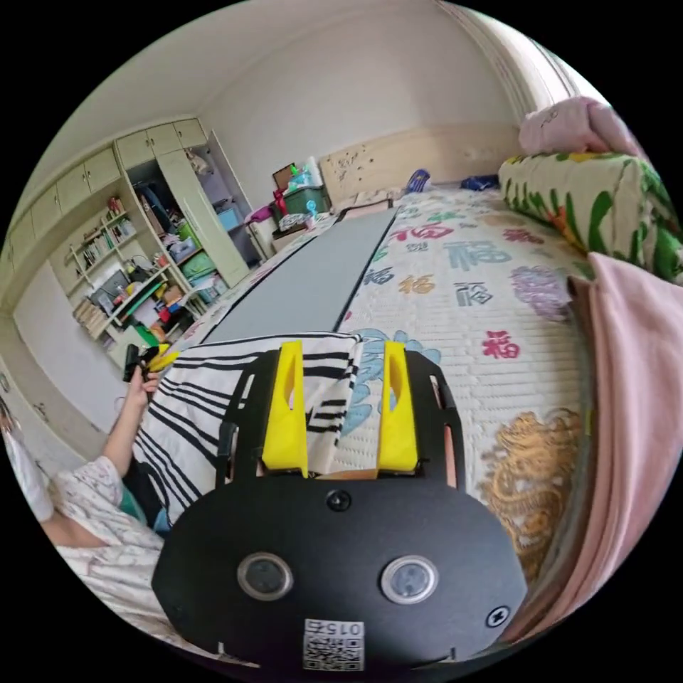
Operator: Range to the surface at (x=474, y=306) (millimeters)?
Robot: 328 mm.
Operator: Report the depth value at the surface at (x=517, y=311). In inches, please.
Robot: 11.0 in.
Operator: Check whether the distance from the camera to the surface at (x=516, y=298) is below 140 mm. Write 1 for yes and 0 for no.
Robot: 0
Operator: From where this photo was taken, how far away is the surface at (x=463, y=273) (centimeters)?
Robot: 41.0 cm.
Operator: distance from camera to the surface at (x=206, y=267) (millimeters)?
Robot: 2639 mm.
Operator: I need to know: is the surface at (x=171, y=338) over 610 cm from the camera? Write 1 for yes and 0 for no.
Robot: 0
